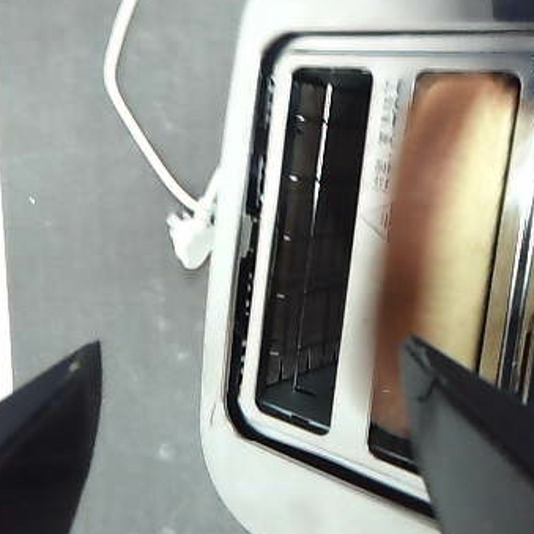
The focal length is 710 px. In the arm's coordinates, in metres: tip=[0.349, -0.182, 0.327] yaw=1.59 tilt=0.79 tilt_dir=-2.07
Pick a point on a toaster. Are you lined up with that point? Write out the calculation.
Toaster: at (281, 515)
Spot straight below the gripper: (513, 302)
Gap right in the picture ≈ -0.093 m
Gap up in the picture ≈ -0.091 m
Picture right, in the arm's axes = (cos(yaw), sin(yaw)) = (cos(1.59), sin(1.59)) = (-0.019, 1.000)
Picture up, in the arm's axes = (-sin(yaw), cos(yaw)) = (-1.000, -0.019)
Move = gap right × picture right + gap up × picture up = -0.093 × (-0.019, 1.000) + (-0.091) × (-1.000, -0.019) = (0.093, -0.091) m
New position = tip + move = (0.349, -0.182) + (0.093, -0.091) = (0.442, -0.273) m
Distance to move = √(0.093² + (-0.091)²) = 0.130 m
Lined up (within 0.02 m)? 0.130 ≥ 0.02, so no
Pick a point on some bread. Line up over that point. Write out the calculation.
Bread: at (446, 208)
Spot straight below the gripper: (513, 302)
Gap right in the picture ≈ -0.022 m
Gap up in the picture ≈ 0.030 m
Picture right, in the arm's axes = (cos(yaw), sin(yaw)) = (cos(1.59), sin(1.59)) = (-0.019, 1.000)
Picture up, in the arm's axes = (-sin(yaw), cos(yaw)) = (-1.000, -0.019)
Move = gap right × picture right + gap up × picture up = -0.022 × (-0.019, 1.000) + 0.030 × (-1.000, -0.019) = (-0.030, -0.023) m
New position = tip + move = (0.349, -0.182) + (-0.030, -0.023) = (0.319, -0.205) m
Distance to move = √((-0.030)² + (-0.023)²) = 0.038 m
Lined up before moving (within 0.02 m)? 0.038 ≥ 0.02, so no
